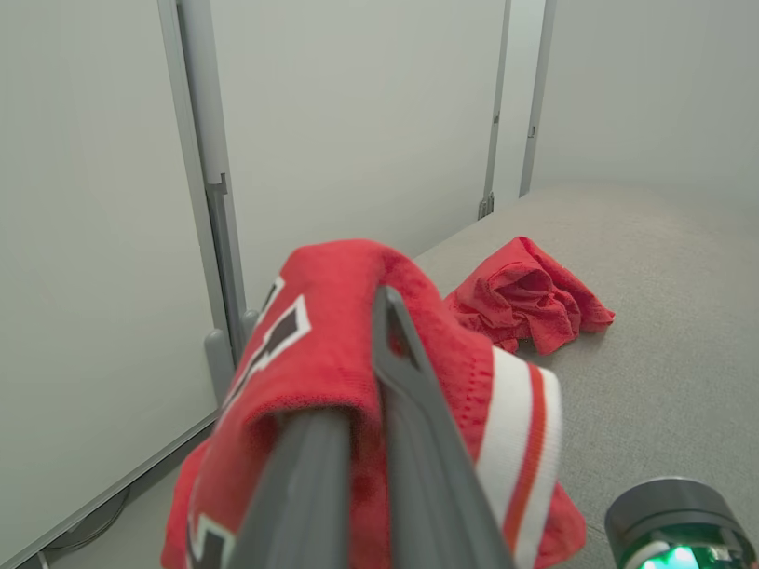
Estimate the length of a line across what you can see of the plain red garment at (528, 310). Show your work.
Actual size: about 12.1 cm
Opposite edges: (480, 264), (564, 344)
Size in the image = sqrt((564 - 480)^2 + (344 - 264)^2) = 116 px
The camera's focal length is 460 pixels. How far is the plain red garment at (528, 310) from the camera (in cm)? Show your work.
Distance = focal length * actual size / size in the image = 460 * 12.1 / 116 = 48.0 cm
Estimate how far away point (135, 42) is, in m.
0.560
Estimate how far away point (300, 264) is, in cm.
9.7
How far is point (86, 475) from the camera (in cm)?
65.6
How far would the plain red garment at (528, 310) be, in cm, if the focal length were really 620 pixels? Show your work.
Distance = focal length * actual size / size in the image = 620 * 12.1 / 116 = 64.7 cm
